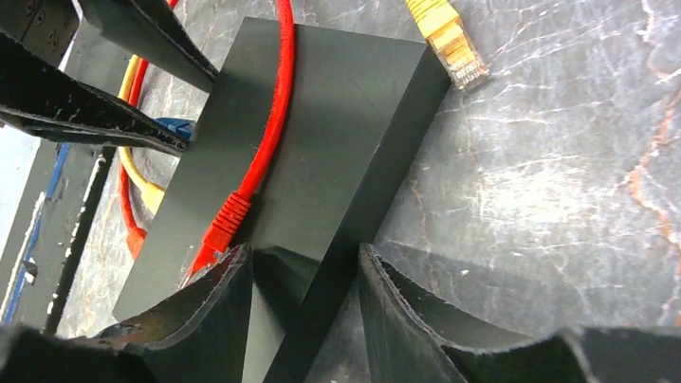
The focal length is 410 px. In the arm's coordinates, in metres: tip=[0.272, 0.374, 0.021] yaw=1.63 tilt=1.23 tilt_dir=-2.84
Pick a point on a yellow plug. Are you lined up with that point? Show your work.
Yellow plug: pixel (437, 20)
Spot straight below the gripper: (305, 253)
Error right in the picture ≈ 0.055 m
Error up in the picture ≈ 0.074 m
Picture right, in the arm's axes = (cos(yaw), sin(yaw)) = (cos(1.63), sin(1.63)) = (-0.059, 0.998)
Picture up, in the arm's axes = (-sin(yaw), cos(yaw)) = (-0.998, -0.059)
Move = error right · picture right + error up · picture up = 0.055 · (-0.059, 0.998) + 0.074 · (-0.998, -0.059) = (-0.077, 0.051) m
Target = tip + move = (0.272, 0.374) + (-0.077, 0.051) = (0.195, 0.425) m
Length of the move = √((-0.077)² + 0.051²) = 0.092 m
Lined up (within 0.02 m)? 0.092 ≥ 0.02, so no
